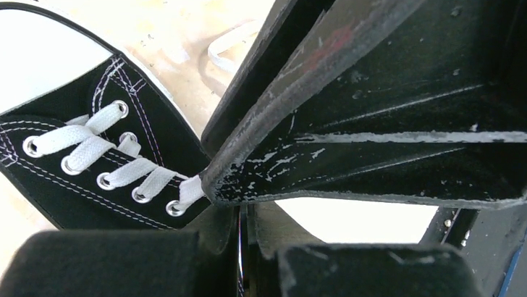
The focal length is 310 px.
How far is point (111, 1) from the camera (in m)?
0.198
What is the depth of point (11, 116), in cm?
13.3
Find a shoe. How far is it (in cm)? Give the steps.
Pixel: (77, 125)
Edge pixels: (11, 182), (135, 61)
Size in the image = √((135 − 11)² + (182 − 61)²) = 173 px
Actual size ≈ 8.3 cm
Distance = focal length × actual size ÷ size in the image = 310 × 8.3 ÷ 173 = 14.9 cm
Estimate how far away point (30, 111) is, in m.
0.137
